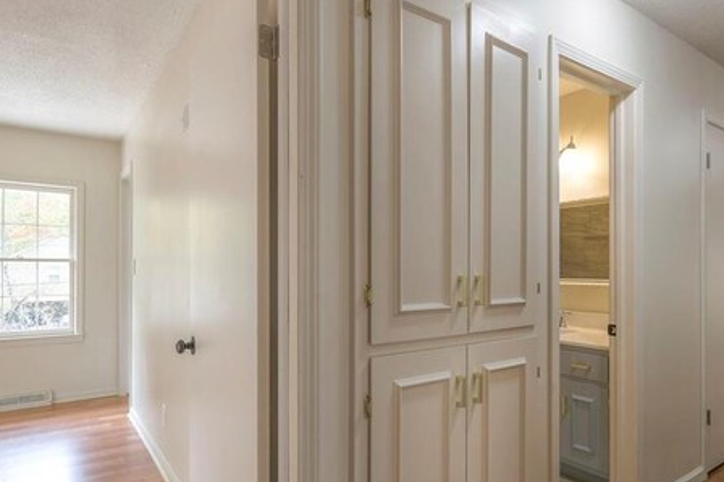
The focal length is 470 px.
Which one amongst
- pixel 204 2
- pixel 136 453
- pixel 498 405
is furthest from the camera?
pixel 136 453

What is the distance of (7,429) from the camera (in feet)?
12.2

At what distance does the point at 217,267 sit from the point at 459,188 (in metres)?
0.88

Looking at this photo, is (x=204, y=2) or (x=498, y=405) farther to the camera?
(x=204, y=2)

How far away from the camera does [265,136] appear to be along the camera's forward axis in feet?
4.61

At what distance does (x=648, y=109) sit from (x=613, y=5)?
52 centimetres

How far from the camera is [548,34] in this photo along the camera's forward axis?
187 centimetres

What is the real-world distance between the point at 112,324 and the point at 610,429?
175 inches

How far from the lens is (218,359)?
1.67 meters

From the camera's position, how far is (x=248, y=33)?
4.92 feet

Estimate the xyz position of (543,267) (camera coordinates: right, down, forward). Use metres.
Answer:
(0.70, 0.10, 1.79)

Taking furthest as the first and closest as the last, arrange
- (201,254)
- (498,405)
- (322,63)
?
(201,254)
(498,405)
(322,63)

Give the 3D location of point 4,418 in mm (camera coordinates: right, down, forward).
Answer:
(-2937, 1467, 4021)

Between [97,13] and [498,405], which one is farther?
[97,13]

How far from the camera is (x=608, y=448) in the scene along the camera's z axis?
2.35 meters

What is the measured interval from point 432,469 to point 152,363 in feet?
7.69

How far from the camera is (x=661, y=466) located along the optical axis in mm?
2266

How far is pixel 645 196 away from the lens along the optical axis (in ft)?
7.34

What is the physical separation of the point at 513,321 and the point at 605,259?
1.65m

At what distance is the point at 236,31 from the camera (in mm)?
1608

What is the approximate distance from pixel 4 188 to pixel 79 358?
165 cm

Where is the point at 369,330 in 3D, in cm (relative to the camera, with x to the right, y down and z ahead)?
(2, 25, 132)

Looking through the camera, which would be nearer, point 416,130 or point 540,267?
point 416,130
